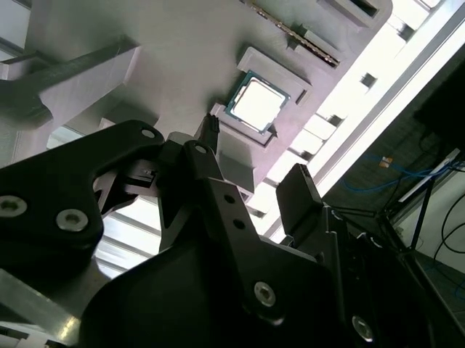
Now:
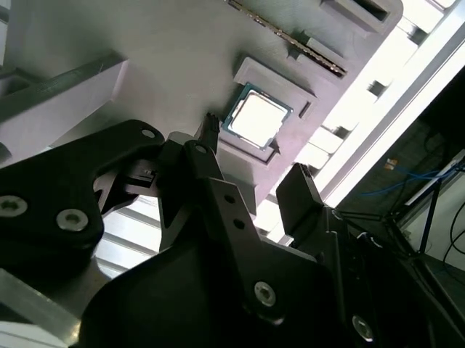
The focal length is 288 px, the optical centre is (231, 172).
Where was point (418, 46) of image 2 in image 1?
[406, 41]
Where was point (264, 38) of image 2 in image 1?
[266, 30]
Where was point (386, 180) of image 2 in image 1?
[381, 177]
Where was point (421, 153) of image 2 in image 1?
[416, 152]
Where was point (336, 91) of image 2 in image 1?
[330, 81]
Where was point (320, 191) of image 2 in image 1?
[314, 177]
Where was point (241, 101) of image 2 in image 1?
[243, 87]
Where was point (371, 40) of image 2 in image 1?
[363, 35]
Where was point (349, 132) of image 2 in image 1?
[341, 120]
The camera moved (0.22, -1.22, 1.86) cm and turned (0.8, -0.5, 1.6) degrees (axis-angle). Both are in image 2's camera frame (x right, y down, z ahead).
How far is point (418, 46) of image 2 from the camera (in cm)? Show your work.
In image 1: (406, 41)
Lens distortion: small
Corrected for the turn = (406, 41) rotated by (-0.8, 0.5, -1.6) degrees = (405, 40)
Disparity in x = 405 - 418 = -13 px
Pixels from centre = 405 - 231 = 174 px
Depth = (focal length · move right - pixels from centre · move ahead) / disparity = (288 · 0.22 - 174 · 1.86) / (-13) = (63.36 - 323.64) / (-13) = -260.28 / (-13) = 20.0 cm
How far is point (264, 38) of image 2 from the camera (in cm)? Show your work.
In image 1: (266, 30)
Lens distortion: small
Corrected for the turn = (266, 30) rotated by (-0.8, 0.5, -1.6) degrees = (264, 34)
Disparity in y = 34 - 38 = -4 px, too small to triangulate
Estimated depth ≈ 18.6 cm
